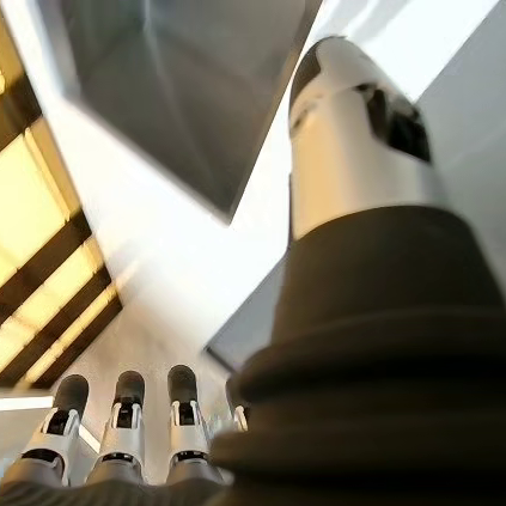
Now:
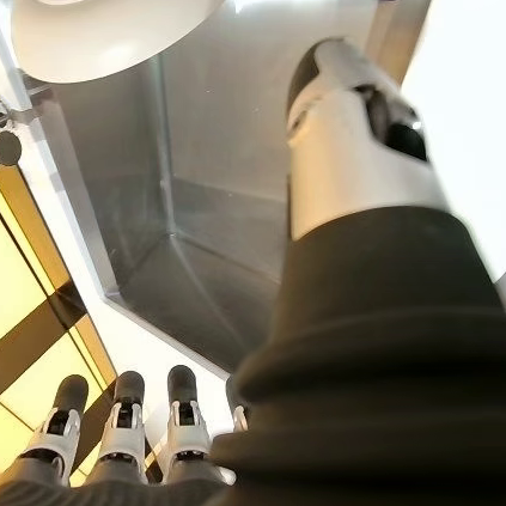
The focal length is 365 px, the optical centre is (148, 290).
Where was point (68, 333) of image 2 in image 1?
[22, 136]
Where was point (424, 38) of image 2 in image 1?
out of view
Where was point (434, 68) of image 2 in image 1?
out of view
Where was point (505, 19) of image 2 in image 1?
out of view
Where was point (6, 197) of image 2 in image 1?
out of view
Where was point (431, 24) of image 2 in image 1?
out of view
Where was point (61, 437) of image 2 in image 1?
on the gripper
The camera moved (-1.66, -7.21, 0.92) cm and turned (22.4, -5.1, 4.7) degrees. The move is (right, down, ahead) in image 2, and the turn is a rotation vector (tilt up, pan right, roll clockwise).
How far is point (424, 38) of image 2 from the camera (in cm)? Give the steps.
In image 1: out of view, so can't triangulate
Estimated depth ≈ 16.7 cm
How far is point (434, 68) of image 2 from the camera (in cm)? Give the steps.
In image 1: out of view, so can't triangulate
Estimated depth ≈ 17.2 cm
